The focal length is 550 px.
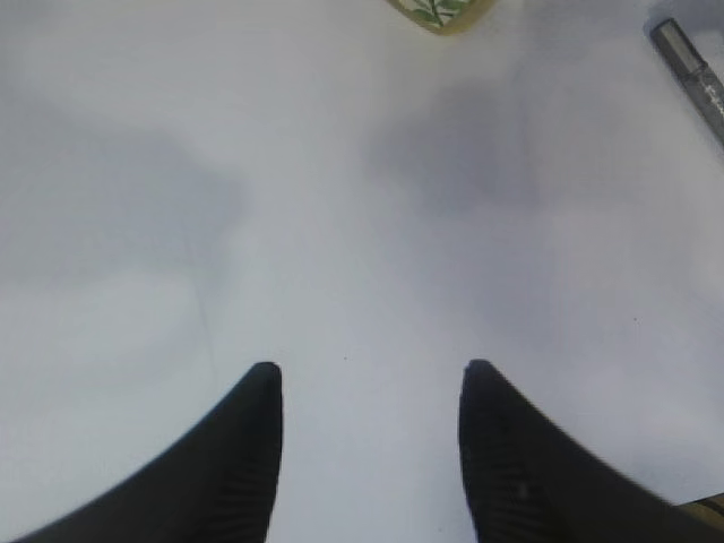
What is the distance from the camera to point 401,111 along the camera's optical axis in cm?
25.4

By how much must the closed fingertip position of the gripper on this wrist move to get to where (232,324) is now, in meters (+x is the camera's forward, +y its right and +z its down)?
(0.125, -0.059, -0.001)

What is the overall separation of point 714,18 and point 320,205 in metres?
0.221

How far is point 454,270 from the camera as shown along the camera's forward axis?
0.264 metres

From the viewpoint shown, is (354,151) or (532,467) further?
(354,151)

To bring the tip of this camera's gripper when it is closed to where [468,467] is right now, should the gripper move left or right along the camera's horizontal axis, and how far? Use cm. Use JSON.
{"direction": "right", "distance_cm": 1.9}

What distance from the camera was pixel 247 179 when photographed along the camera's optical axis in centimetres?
24.3

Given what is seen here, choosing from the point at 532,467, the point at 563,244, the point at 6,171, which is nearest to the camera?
the point at 532,467

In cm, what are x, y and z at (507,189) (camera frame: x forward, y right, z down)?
(26.7, 6.9, -3.1)

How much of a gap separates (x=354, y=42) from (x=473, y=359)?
15.7 cm

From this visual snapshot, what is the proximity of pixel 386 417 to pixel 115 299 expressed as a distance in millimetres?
131

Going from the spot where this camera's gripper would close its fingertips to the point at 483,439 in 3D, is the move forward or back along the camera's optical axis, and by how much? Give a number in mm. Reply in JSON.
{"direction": "back", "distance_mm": 20}

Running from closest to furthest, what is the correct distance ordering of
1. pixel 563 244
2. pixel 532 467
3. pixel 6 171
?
1. pixel 532 467
2. pixel 6 171
3. pixel 563 244

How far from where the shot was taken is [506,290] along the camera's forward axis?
0.269m

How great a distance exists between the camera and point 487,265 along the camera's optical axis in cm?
26.7

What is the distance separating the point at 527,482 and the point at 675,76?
26.9 cm

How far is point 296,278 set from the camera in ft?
0.819

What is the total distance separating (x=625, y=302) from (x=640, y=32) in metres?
0.133

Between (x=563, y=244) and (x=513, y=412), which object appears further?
(x=563, y=244)

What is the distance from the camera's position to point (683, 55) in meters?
0.271

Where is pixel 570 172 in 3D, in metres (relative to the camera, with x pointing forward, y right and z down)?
(0.272, 0.101, -0.039)

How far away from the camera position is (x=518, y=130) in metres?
0.266

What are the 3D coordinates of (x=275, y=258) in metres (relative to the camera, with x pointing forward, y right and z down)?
(0.247, -0.039, 0.002)

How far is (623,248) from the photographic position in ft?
0.919

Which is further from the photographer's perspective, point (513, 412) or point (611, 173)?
point (611, 173)

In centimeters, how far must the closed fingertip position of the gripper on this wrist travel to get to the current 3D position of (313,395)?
14.0
